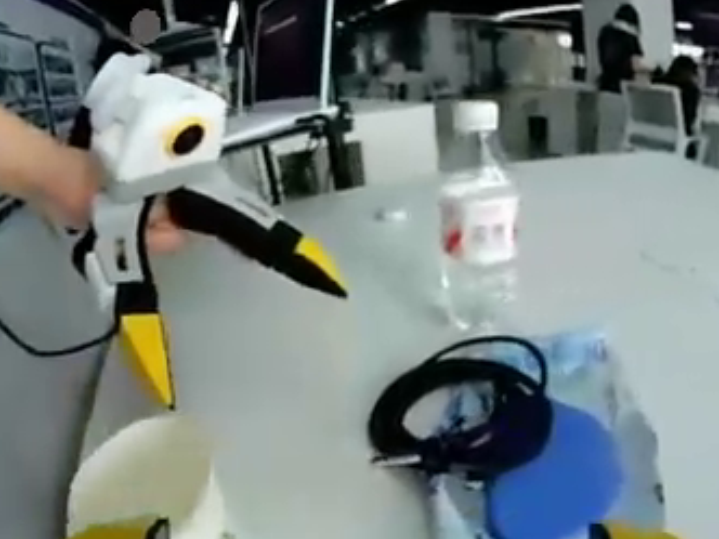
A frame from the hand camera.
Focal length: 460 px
### If x increases rightward in the image, is the image x of the paper cup minus the image x of the bottle seen at (477, 195) negative or positive?
Negative

### Printing this photo line by line beginning at the top, would the bottle seen at (477, 195) start printing earlier than the paper cup?
Yes

### If a spotlight sweeping sideways lit the paper cup first and then the bottle seen at (477, 195), which way was it moving, left or right?
Right

### If the bottle seen at (477, 195) and the paper cup were towed in a line straight toward the camera, would the bottle seen at (477, 195) be in front?
No

### Would a stick that only spans the distance from the camera to the paper cup be long enough to touch the bottle seen at (477, 195) from the camera?
No

### If you crop this photo a little at a time from the bottom edge, which of the paper cup or the bottle seen at (477, 195) gets cut off first?
The paper cup

